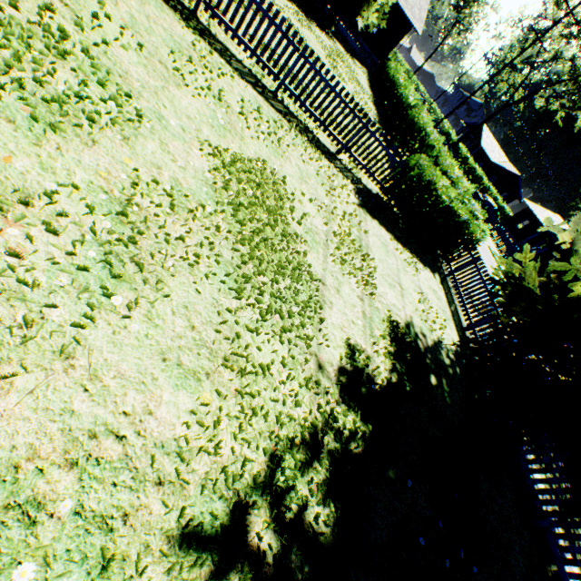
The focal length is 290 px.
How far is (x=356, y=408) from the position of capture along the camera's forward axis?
417 centimetres

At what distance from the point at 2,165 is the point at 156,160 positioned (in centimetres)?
167

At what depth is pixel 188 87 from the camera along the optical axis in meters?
5.34

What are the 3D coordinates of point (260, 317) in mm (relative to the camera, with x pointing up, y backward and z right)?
(-357, -3869, -405)

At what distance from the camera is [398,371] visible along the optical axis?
5.50 m

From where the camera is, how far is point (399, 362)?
223 inches

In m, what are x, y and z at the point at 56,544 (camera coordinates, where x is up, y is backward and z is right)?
(-1.60, -1.83, -1.48)

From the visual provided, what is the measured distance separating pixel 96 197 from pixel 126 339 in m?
1.64

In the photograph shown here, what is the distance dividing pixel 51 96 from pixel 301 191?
4291 mm

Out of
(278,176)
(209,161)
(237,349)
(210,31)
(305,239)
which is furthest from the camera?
(210,31)

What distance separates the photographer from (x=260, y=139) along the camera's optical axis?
632 centimetres

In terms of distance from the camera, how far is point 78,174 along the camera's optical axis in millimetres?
3111

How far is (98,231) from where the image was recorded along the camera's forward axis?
9.73 feet

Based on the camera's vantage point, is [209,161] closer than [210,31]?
Yes

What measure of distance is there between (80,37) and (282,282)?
4.50 metres

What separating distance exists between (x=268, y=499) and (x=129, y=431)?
1.46 meters

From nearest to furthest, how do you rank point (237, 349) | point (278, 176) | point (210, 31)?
point (237, 349) < point (278, 176) < point (210, 31)

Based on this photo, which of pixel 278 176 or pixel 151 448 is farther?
pixel 278 176

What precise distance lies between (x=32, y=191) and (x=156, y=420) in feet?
7.96

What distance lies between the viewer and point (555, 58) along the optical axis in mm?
32531

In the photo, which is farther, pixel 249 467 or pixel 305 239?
pixel 305 239

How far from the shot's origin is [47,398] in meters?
2.12

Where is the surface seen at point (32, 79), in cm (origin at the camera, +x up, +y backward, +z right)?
(239, -329, -292)
